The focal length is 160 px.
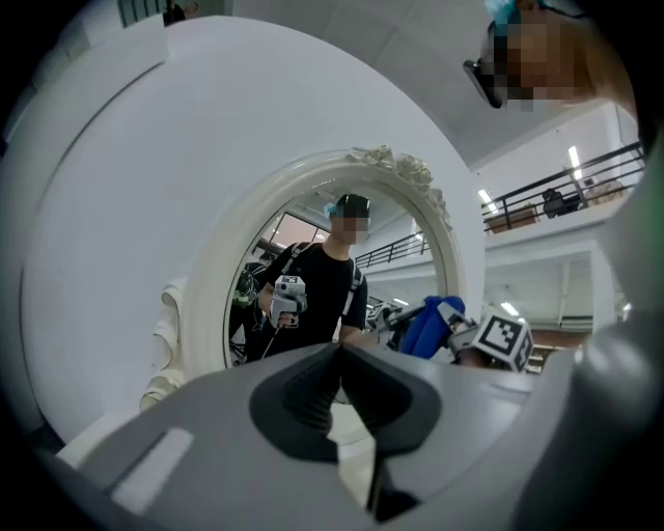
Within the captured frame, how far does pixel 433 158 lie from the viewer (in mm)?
441

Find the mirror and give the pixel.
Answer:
(332, 301)

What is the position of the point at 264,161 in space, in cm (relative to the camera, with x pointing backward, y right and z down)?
(-22.1, -12.0, -17.8)

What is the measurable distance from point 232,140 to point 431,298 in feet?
1.725

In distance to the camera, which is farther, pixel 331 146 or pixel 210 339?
pixel 331 146

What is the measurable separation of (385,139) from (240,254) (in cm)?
45.3

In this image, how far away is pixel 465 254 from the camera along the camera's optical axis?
422mm

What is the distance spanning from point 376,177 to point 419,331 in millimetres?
340

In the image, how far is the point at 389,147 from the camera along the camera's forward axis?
0.269 metres

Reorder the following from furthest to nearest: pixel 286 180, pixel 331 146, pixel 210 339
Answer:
pixel 331 146 > pixel 286 180 > pixel 210 339

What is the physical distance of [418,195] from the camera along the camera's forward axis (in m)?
0.317

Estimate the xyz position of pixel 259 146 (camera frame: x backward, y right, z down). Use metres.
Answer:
(-0.221, -0.134, -0.214)

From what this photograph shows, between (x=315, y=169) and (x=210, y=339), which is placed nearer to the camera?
(x=210, y=339)

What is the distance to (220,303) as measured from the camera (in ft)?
0.602

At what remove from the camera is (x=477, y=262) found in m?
0.465

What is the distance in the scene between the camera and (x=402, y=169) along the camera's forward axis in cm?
29.1

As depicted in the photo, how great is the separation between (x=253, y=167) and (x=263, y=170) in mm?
17

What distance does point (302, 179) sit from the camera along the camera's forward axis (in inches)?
8.89
